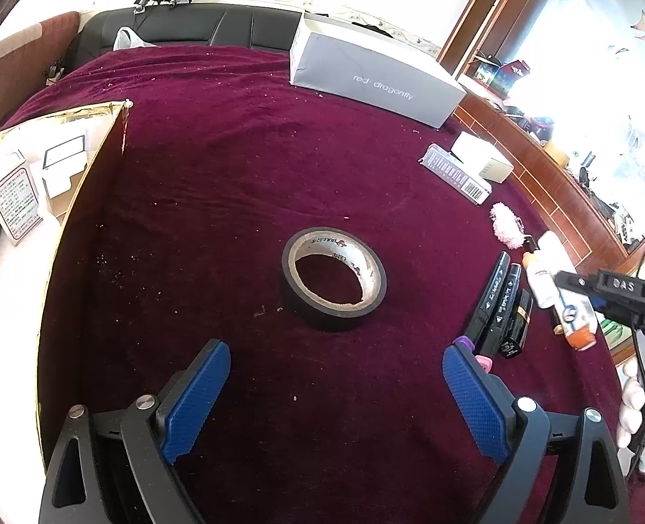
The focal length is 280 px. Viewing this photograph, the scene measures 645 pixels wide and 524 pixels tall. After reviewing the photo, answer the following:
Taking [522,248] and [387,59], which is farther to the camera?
[387,59]

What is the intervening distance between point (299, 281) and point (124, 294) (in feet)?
0.30

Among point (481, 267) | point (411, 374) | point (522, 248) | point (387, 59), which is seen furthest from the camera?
point (387, 59)

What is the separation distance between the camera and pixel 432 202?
26.0 centimetres

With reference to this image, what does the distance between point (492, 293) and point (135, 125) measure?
34.5 centimetres

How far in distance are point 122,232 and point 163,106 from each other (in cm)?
18.7

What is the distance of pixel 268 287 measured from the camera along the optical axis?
14.4cm

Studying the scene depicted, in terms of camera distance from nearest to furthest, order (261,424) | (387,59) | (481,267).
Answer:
(261,424)
(481,267)
(387,59)

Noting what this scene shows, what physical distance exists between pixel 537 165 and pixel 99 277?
1170mm

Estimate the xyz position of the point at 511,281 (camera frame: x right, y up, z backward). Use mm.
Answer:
(166, -16, -203)

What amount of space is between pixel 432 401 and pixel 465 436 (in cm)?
3.3

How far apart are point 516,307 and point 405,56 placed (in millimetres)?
437

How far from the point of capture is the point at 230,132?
22.6 centimetres

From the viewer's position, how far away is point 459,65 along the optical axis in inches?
46.02

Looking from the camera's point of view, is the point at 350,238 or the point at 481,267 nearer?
the point at 350,238

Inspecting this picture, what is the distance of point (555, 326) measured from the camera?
20.4 cm

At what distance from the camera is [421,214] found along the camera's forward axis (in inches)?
9.40

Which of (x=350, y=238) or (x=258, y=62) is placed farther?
(x=258, y=62)

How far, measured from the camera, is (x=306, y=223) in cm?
18.2

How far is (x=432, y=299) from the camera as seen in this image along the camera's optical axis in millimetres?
176

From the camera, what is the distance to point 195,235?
0.485ft

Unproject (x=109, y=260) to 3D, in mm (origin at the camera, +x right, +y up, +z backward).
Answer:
(-116, 2, -119)

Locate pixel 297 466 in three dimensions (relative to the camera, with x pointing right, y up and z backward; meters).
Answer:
(-0.011, -0.085, -0.093)
